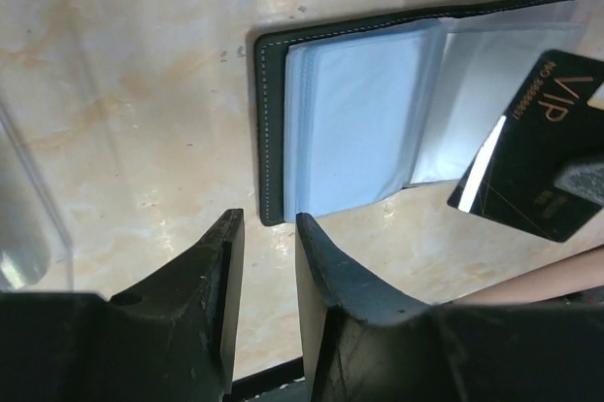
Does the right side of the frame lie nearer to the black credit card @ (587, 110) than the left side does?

Yes

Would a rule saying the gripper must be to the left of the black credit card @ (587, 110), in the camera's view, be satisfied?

Yes

